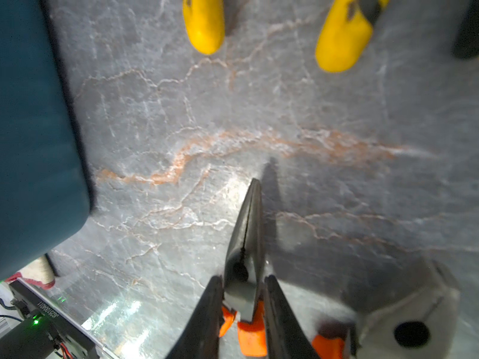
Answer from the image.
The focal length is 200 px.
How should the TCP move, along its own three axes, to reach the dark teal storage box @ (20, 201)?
11 cm left, then 3 cm up, then 2 cm forward
